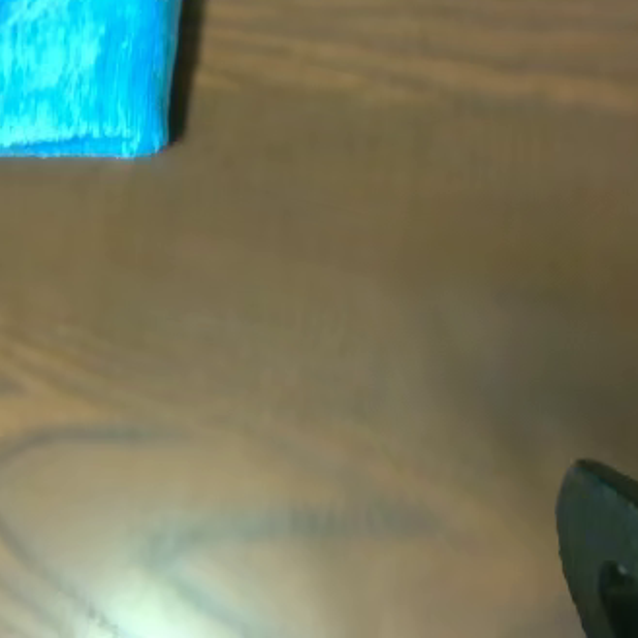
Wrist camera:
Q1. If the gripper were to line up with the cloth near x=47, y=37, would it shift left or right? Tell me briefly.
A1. Left for the cloth near x=47, y=37.

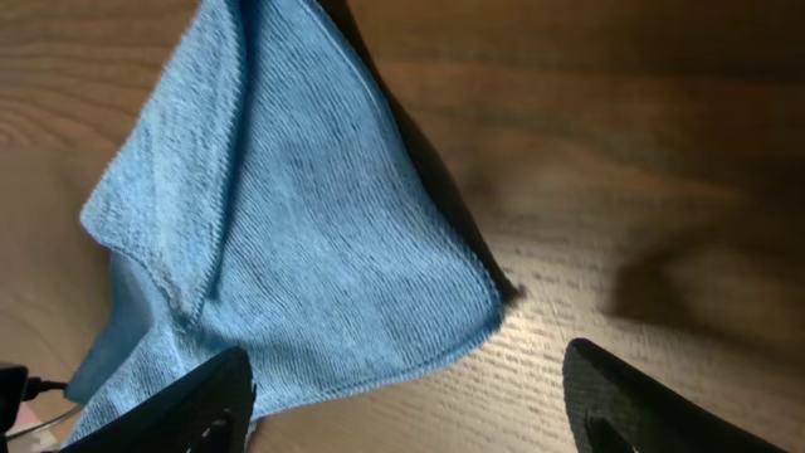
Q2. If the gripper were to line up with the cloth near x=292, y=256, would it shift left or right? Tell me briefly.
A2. Left for the cloth near x=292, y=256.

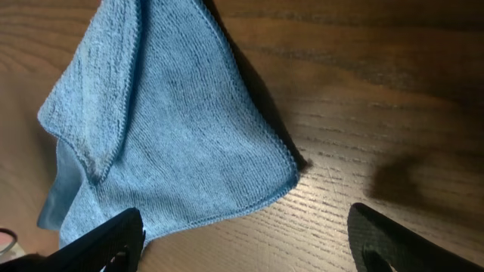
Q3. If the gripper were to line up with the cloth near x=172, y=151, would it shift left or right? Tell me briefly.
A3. Left for the cloth near x=172, y=151.

